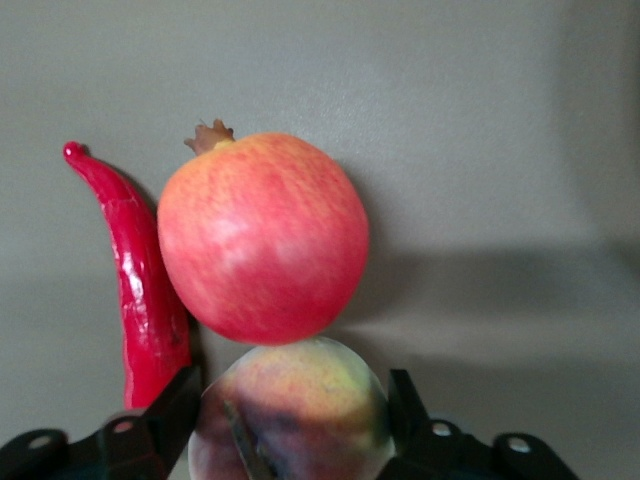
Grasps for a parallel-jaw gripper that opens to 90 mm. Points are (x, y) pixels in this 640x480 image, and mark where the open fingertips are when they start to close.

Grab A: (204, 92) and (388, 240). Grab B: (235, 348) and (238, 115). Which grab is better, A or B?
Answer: B

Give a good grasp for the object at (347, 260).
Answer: [[248, 119], [301, 354]]

